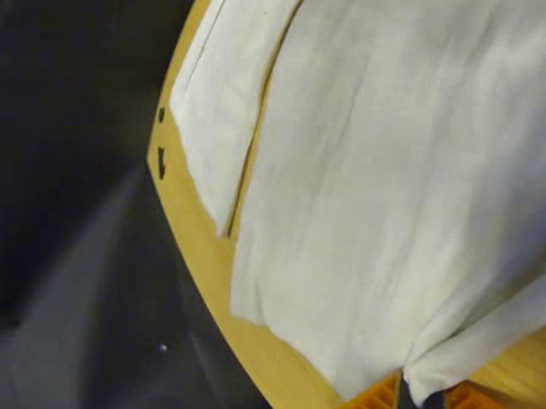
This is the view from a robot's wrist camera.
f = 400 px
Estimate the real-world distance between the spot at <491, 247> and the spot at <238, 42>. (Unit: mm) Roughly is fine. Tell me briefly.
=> Roughly 270 mm in a straight line.
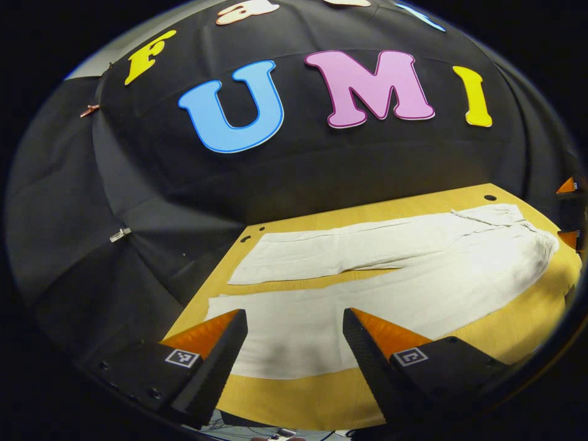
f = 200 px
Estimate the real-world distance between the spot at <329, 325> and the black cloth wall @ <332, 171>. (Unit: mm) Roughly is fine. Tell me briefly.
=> Roughly 475 mm in a straight line.
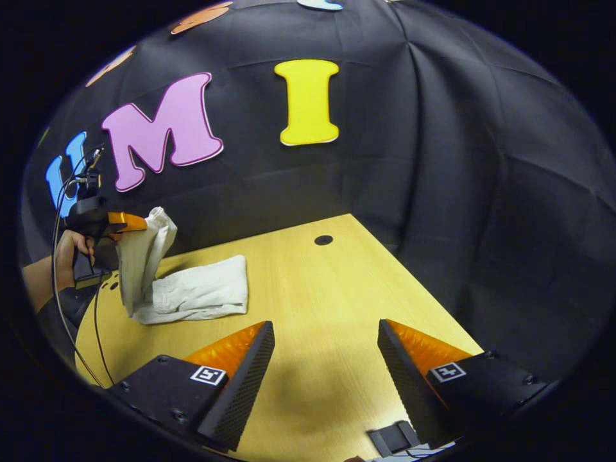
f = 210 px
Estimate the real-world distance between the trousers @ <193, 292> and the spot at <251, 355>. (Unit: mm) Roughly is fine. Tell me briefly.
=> Roughly 390 mm in a straight line.
